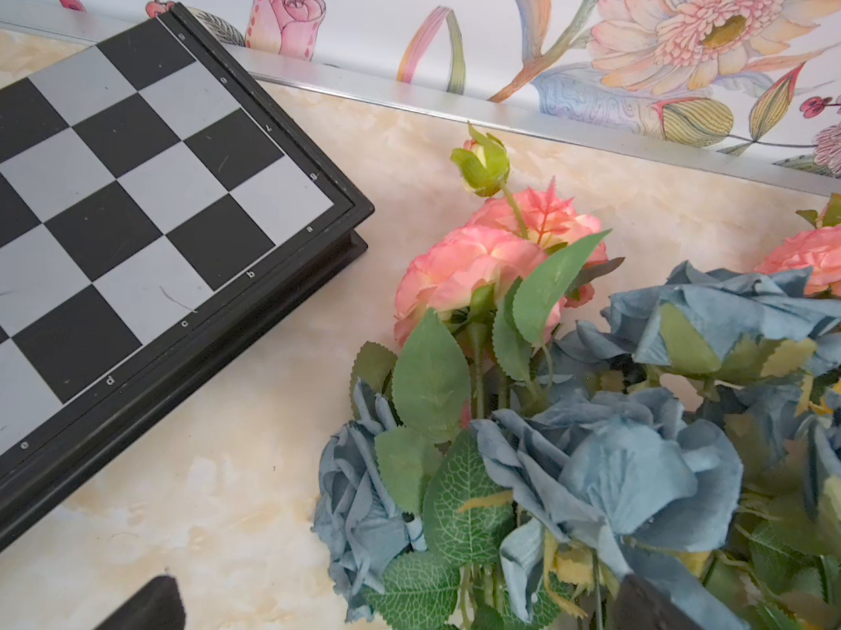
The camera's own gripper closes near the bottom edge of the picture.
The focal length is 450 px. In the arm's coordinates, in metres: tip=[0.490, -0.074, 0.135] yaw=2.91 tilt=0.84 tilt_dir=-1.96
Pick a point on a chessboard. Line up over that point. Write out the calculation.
Chessboard: pixel (32, 253)
Where the gripper would land: (370, 575)
Gap right in the image ≈ -0.145 m
Gap up in the image ≈ 0.117 m
Image right, in the arm's axes = (cos(yaw), sin(yaw)) = (cos(2.91), sin(2.91)) = (-0.973, 0.230)
Image up, in the arm's axes = (-sin(yaw), cos(yaw)) = (-0.230, -0.973)
Move = gap right × image right + gap up × image up = -0.145 × (-0.973, 0.230) + 0.117 × (-0.230, -0.973) = (0.114, -0.147) m
Goal = tip + move = (0.490, -0.074) + (0.114, -0.147) = (0.604, -0.221) m
Length of the move = √(0.114² + (-0.147)²) = 0.186 m
Already lined up (within 0.02 m)? 0.186 ≥ 0.02, so no
